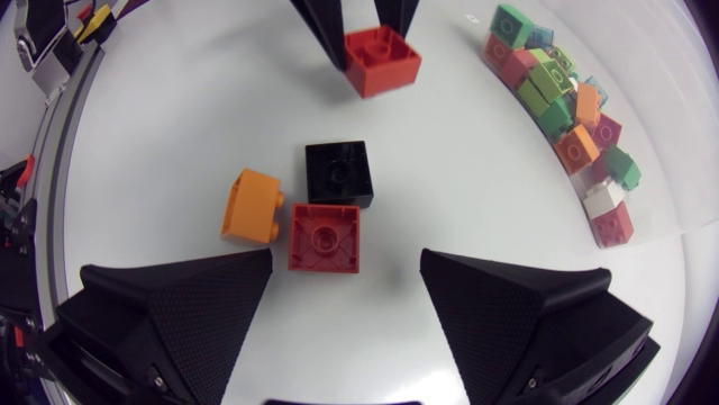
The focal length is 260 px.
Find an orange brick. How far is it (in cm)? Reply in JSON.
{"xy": [253, 205], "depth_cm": 10.9}
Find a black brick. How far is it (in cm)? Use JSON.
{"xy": [338, 174], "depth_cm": 13.0}
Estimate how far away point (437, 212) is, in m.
0.145
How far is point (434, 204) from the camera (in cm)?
14.7
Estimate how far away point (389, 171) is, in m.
0.153
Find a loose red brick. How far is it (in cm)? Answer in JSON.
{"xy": [326, 237], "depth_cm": 11.9}
